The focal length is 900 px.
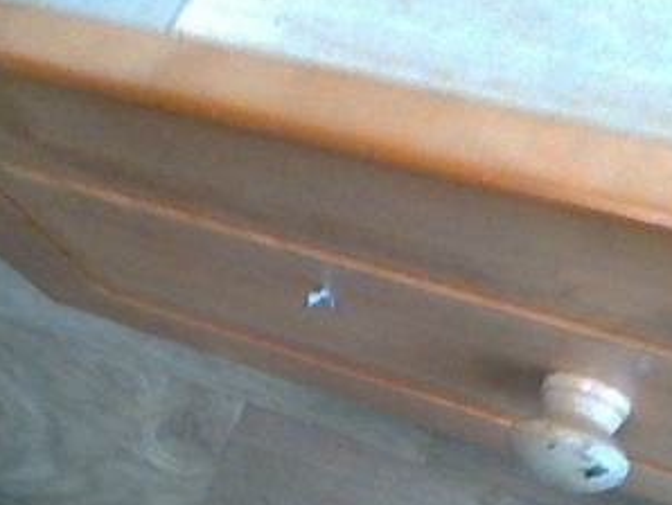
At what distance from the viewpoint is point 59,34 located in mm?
163

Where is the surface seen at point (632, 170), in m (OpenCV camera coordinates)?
(0.041, -0.011, 0.124)

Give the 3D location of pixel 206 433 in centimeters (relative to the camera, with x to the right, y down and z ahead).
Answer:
(-8.1, 11.4, 55.8)

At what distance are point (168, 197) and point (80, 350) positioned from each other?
454 millimetres

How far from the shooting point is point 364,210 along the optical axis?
0.508 feet

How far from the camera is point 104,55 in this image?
6.22 inches

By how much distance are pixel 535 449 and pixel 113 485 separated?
0.438m

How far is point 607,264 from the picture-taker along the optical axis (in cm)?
13.6

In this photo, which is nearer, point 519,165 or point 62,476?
point 519,165

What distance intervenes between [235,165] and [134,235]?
0.201 feet

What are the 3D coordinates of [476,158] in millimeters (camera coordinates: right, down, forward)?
(21, -13, 131)

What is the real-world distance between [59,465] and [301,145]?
1.590ft

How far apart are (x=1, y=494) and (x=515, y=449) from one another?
1.582 feet

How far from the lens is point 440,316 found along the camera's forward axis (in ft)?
0.588

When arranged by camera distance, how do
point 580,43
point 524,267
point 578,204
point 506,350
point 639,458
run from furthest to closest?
point 580,43 → point 639,458 → point 506,350 → point 524,267 → point 578,204

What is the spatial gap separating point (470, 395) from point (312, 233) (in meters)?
0.070

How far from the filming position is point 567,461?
16.8cm

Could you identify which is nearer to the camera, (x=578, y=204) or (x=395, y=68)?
(x=578, y=204)

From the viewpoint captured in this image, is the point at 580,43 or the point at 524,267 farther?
the point at 580,43

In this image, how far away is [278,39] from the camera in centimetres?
29.7

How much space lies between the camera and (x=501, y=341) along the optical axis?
6.99 inches

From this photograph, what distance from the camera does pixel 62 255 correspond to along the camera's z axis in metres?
0.253

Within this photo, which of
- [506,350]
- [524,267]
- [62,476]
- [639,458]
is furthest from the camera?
[62,476]
